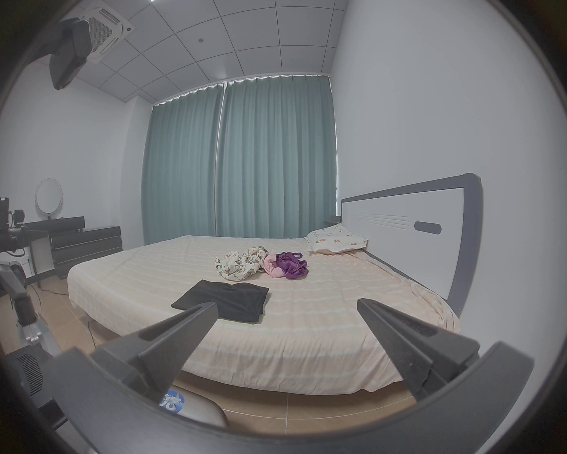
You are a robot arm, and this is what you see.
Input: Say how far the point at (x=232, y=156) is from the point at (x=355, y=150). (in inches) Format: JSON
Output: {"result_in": 64}
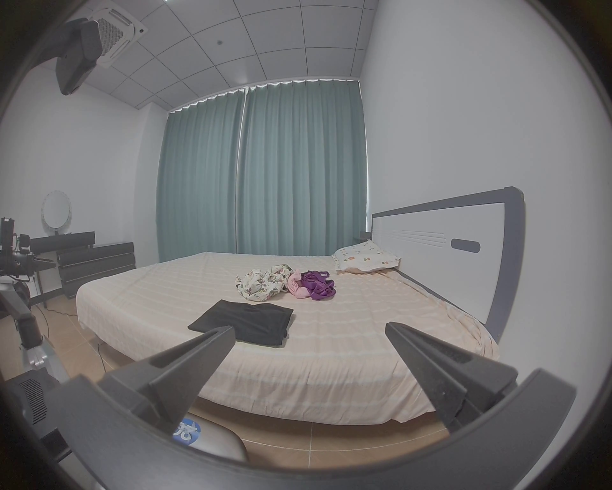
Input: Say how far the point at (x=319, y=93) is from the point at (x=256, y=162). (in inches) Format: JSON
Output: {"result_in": 54}
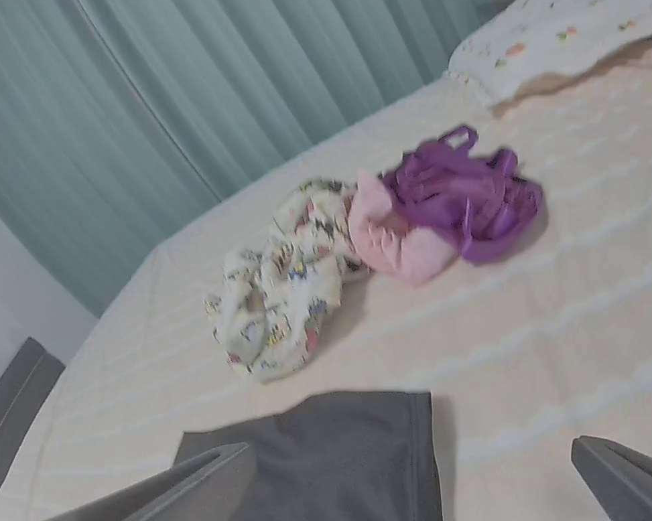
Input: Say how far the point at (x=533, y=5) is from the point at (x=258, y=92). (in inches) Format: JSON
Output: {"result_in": 47}
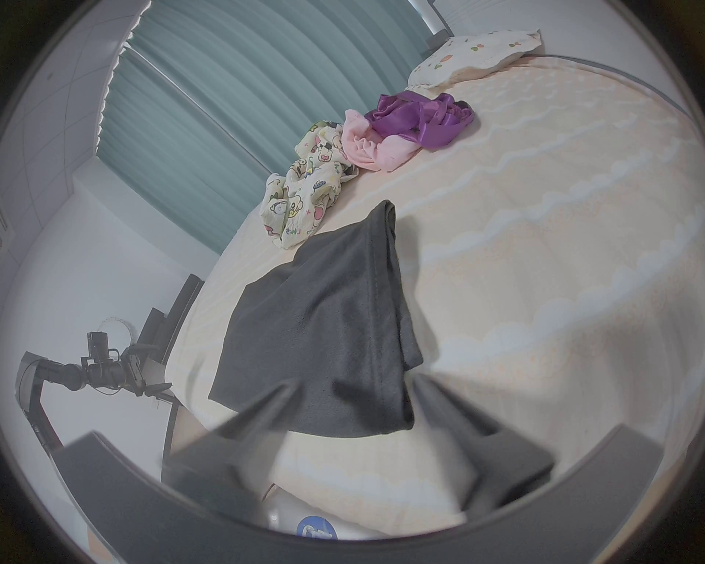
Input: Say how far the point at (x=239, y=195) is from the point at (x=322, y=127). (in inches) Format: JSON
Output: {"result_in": 74}
